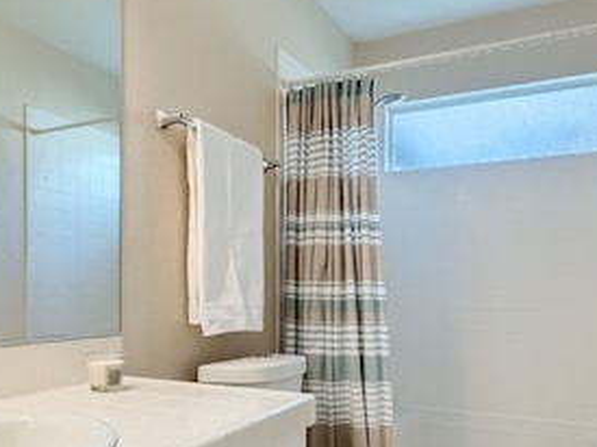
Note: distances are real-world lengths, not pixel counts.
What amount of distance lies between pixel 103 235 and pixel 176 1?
798 millimetres

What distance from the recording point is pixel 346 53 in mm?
3108

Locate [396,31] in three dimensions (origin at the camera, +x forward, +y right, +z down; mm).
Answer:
(3045, 495, -966)

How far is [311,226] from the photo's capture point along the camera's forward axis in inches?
86.2

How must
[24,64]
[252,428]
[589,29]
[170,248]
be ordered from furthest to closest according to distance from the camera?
[589,29], [170,248], [24,64], [252,428]

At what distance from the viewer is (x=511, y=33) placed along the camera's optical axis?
9.34 ft

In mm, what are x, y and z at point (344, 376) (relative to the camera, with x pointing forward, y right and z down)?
(2052, 168, 582)

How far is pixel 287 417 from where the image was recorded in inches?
41.3

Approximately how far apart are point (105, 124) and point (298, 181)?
0.94 metres

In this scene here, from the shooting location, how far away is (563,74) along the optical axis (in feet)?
8.86

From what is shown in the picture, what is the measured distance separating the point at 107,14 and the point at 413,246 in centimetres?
187

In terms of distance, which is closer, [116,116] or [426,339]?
[116,116]

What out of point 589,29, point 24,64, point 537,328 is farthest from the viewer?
point 537,328

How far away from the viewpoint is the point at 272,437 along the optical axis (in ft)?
3.27

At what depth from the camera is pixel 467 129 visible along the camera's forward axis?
9.48ft

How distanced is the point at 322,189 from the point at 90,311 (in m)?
1.08

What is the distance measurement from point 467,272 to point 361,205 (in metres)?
0.88

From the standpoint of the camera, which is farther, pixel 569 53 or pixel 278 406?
pixel 569 53

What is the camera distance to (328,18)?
9.46 feet

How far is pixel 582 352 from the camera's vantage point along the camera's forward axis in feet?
8.18

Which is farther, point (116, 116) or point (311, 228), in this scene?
point (311, 228)

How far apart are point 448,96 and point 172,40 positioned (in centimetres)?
161

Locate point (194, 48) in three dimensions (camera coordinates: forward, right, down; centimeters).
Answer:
(185, -34, -54)
